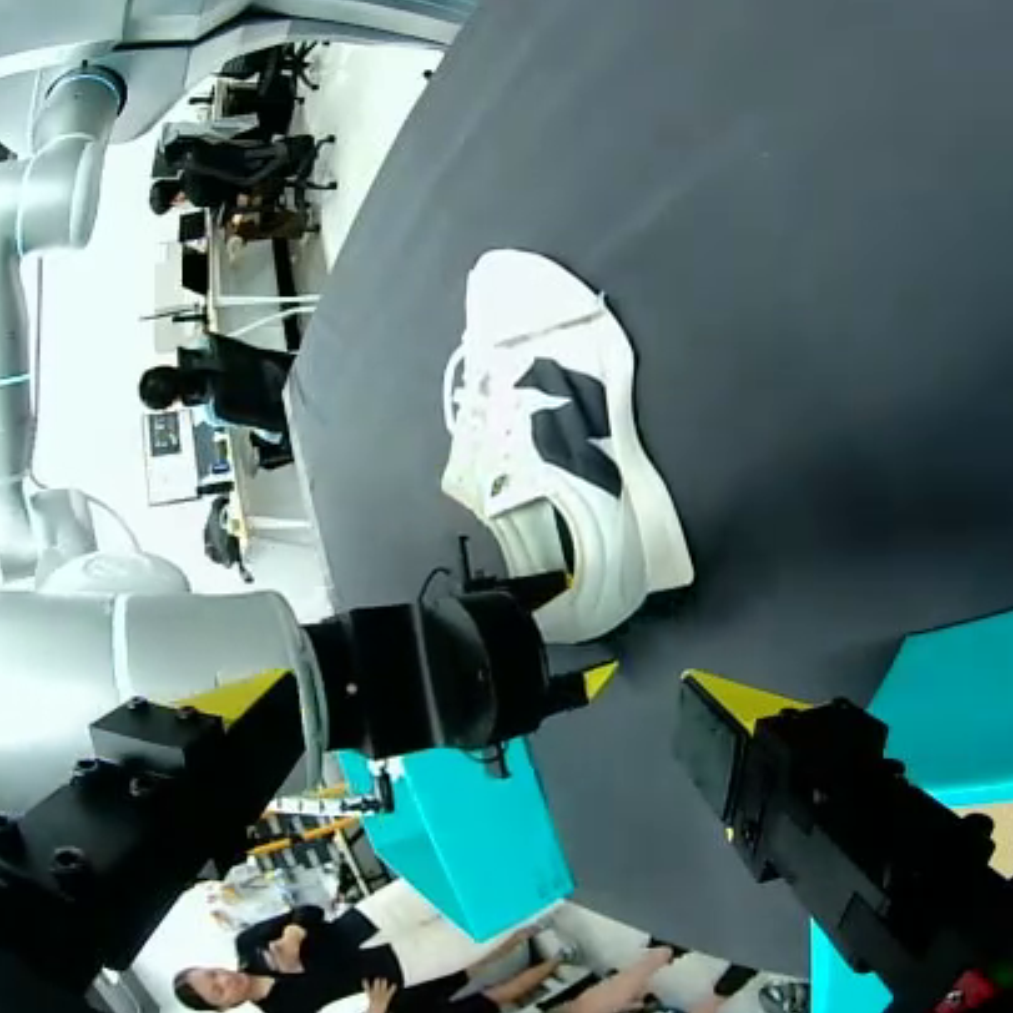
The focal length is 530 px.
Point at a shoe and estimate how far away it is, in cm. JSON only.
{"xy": [552, 467], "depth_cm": 30.5}
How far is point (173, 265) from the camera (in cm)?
301.7
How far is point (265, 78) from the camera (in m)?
3.016
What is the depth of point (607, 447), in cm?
32.8
